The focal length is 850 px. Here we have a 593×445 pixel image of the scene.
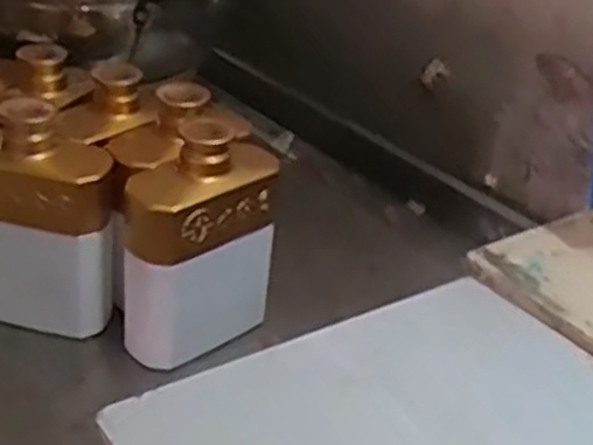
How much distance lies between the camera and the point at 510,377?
0.529m

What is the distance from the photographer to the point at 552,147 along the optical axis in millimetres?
712

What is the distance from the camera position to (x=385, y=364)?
1.607 feet

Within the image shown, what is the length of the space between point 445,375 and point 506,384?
0.141ft

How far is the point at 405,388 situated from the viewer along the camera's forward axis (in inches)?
19.98

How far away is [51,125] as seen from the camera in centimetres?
55.2

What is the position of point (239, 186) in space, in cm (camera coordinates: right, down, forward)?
(-3.7, -2.3, 54.8)

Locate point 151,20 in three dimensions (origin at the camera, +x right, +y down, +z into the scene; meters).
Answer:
(-0.121, -0.168, 0.699)

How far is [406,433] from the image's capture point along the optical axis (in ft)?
1.722

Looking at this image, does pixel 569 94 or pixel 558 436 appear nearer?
pixel 558 436

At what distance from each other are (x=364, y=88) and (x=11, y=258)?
21.01 inches

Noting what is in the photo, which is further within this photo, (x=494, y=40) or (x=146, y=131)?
(x=494, y=40)

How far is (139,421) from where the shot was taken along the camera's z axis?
394 mm

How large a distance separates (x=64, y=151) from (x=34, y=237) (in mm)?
63

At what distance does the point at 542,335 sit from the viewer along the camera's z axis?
531mm

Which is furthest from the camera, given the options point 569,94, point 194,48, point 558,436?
point 194,48

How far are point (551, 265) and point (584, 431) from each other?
0.125m

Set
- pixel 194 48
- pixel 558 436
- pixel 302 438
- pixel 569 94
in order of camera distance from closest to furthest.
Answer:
pixel 302 438 → pixel 558 436 → pixel 569 94 → pixel 194 48

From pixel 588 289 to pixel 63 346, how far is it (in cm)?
34.9

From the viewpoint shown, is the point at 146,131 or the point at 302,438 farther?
the point at 146,131

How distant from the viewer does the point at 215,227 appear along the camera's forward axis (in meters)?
0.545

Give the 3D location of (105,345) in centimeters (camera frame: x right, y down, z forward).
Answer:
(-13.7, 8.8, 59.5)

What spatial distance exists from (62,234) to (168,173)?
8.4 cm
